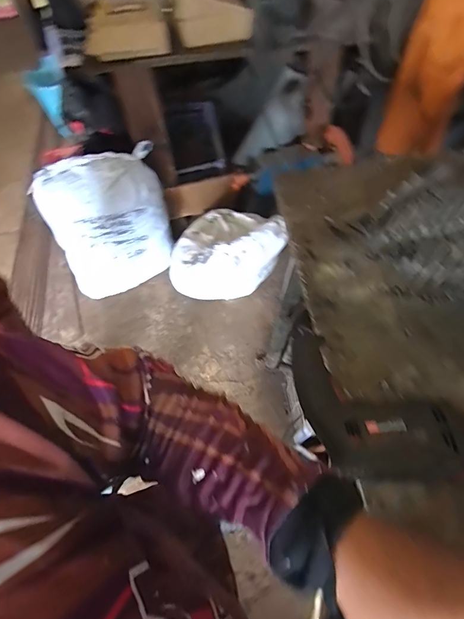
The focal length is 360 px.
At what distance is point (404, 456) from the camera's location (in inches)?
14.88

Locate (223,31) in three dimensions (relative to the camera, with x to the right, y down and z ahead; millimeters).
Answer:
(-30, -978, 1235)

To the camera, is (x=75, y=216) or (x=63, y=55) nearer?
(x=75, y=216)

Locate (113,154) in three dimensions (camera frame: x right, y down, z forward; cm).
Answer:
(-42.4, -55.5, 125.6)

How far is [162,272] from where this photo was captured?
1.589m

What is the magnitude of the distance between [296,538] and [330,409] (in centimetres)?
19.4

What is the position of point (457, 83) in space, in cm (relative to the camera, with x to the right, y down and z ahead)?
(60.3, -60.3, 95.5)

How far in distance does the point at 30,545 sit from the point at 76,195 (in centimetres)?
127.1

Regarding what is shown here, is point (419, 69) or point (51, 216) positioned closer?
point (419, 69)

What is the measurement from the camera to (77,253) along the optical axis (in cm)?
138.9

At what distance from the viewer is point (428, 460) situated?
0.379m

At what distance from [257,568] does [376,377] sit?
0.934 m

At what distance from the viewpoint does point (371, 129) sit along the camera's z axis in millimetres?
1332

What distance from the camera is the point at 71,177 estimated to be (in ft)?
4.011

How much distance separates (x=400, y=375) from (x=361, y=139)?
1.193 m

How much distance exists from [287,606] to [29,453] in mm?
1202

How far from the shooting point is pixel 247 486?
0.802 feet

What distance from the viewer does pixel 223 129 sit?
6.289 feet

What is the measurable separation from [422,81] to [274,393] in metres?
1.091

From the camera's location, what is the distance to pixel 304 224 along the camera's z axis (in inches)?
23.50

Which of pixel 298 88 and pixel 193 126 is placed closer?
pixel 298 88

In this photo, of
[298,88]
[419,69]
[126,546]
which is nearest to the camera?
[126,546]

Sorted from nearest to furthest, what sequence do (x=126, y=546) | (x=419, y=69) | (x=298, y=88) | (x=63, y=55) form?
(x=126, y=546) → (x=419, y=69) → (x=298, y=88) → (x=63, y=55)
